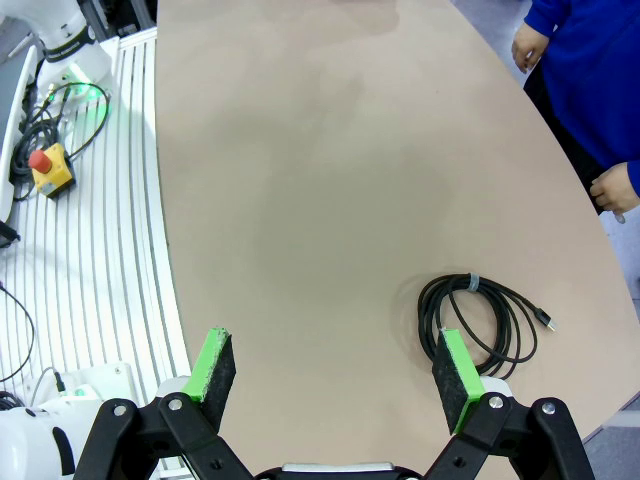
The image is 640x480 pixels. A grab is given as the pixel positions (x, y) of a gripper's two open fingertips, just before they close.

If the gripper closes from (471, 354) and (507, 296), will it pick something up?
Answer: Yes

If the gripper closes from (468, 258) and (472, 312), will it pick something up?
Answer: Yes

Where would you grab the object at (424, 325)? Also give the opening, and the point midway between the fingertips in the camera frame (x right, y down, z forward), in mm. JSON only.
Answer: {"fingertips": [[474, 363], [476, 329]], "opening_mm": 39, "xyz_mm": [175, 110, 369]}

